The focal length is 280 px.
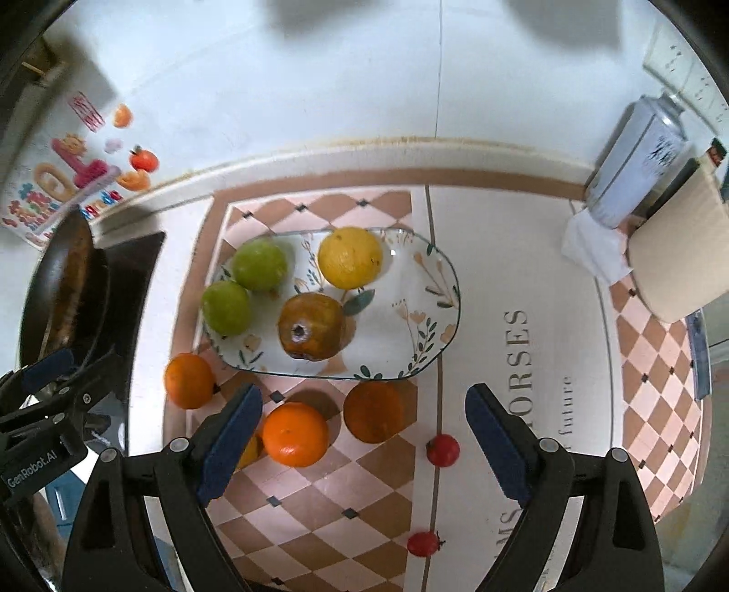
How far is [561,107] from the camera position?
21.4cm

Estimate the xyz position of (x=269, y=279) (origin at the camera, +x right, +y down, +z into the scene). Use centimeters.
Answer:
(-9.6, -3.1, 27.8)

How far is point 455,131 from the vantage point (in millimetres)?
296

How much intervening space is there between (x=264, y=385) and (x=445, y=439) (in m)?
0.191

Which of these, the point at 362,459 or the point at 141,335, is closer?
the point at 362,459

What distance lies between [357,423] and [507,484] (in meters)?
0.163

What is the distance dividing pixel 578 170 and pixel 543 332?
0.271 metres

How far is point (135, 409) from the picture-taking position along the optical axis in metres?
0.291

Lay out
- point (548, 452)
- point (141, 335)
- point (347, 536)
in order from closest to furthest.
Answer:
1. point (548, 452)
2. point (347, 536)
3. point (141, 335)

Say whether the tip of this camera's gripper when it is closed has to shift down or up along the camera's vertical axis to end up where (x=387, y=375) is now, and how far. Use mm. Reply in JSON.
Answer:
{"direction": "down", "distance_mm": 23}

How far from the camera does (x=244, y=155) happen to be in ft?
1.110

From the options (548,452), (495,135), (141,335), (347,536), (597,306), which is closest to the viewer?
(548,452)

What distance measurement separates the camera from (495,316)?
10.87 inches

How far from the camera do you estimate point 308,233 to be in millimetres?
306

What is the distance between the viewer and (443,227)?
0.318m

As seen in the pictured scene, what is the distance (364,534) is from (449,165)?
0.460m

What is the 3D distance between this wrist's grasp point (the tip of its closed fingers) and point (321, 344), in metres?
0.107

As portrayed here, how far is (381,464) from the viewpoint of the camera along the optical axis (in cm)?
24.4

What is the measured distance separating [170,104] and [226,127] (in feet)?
0.302

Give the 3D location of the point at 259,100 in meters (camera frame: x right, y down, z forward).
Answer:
(-0.122, -0.249, 0.252)

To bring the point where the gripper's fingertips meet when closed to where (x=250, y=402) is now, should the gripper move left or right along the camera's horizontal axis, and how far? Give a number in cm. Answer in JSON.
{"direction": "left", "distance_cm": 4.4}

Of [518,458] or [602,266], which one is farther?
[602,266]

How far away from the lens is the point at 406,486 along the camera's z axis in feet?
0.765

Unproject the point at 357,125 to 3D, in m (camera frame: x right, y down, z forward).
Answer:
(-0.005, -0.230, 0.299)

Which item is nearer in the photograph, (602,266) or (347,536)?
(347,536)

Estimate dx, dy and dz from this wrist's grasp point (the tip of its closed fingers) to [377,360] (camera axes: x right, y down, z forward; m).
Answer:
(0.014, 0.012, 0.135)
